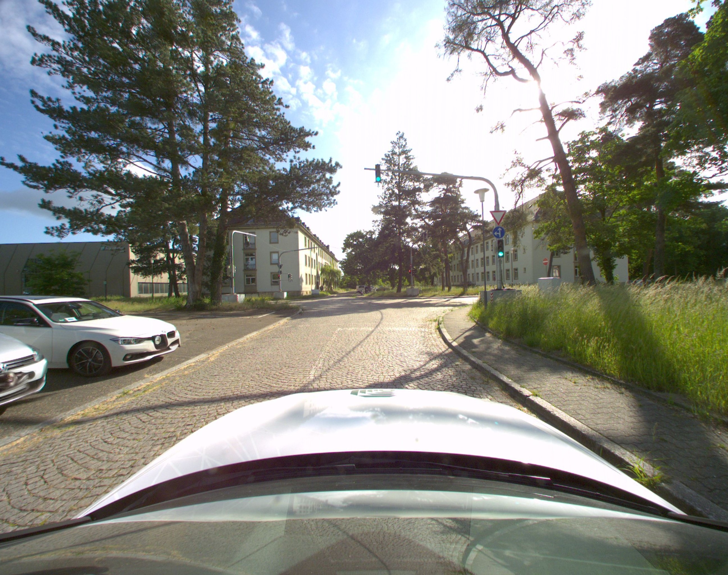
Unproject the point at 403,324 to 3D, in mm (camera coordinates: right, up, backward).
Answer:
(1329, -1506, -10634)

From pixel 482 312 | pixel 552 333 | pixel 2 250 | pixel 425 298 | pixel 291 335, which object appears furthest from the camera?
pixel 2 250

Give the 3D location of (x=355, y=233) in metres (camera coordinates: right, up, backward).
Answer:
(-2.75, 10.85, -56.70)

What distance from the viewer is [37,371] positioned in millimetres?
3666

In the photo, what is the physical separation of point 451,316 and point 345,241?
45044mm

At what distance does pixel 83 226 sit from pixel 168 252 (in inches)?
1092

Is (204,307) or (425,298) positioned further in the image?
(425,298)

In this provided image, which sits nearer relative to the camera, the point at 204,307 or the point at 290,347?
the point at 290,347

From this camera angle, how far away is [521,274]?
166 ft

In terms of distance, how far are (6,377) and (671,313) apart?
9360mm

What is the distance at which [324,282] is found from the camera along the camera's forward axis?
65247 millimetres

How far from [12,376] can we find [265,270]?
146 ft

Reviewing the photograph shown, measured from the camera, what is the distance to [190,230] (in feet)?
70.9

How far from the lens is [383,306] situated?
20304 millimetres

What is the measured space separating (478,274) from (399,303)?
53.1 m

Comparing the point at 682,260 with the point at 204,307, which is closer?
the point at 204,307

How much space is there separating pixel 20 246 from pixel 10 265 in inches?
143

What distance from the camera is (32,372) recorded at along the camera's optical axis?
3.63 metres

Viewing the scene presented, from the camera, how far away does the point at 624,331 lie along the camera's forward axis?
444 cm

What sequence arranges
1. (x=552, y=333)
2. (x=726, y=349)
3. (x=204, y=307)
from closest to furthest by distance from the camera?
(x=726, y=349) → (x=552, y=333) → (x=204, y=307)

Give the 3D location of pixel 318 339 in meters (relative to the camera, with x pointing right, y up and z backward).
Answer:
(-1.50, -1.57, -8.05)

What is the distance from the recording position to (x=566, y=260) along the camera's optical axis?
153ft

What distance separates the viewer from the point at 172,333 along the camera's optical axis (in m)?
6.11
